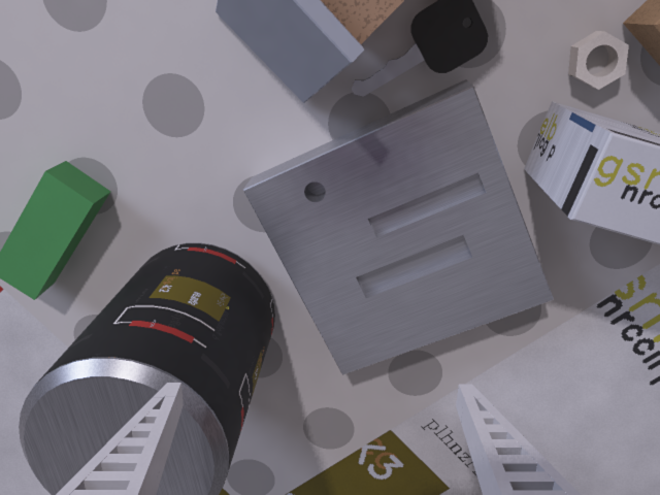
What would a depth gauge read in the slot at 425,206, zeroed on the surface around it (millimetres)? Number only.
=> 4
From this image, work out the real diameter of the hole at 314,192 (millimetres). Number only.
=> 9
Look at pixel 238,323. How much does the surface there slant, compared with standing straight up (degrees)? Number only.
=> 0
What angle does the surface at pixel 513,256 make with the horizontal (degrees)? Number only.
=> 0
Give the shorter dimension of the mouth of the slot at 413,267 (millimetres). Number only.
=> 12
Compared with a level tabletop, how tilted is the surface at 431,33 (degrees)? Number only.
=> 0
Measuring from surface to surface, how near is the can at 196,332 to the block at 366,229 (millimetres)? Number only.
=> 18
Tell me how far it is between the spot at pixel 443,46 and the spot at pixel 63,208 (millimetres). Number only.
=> 181
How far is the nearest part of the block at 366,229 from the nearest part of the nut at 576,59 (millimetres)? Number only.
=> 39
